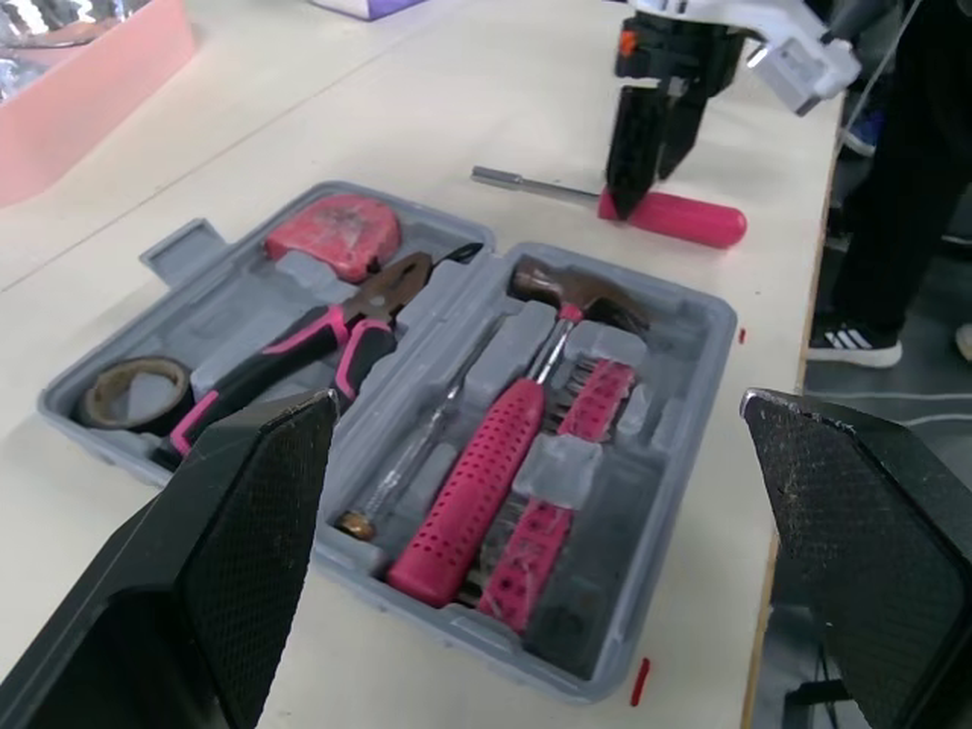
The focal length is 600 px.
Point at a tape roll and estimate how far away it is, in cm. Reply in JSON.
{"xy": [113, 380], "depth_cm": 25.4}
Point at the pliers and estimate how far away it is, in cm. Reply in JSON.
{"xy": [356, 325], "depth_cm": 27.4}
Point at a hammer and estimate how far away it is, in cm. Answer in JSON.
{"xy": [430, 570], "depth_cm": 19.5}
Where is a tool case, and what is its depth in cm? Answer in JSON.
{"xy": [231, 299], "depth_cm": 29.3}
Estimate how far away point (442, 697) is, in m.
0.18
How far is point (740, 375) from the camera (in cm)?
28.6
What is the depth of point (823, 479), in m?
0.08
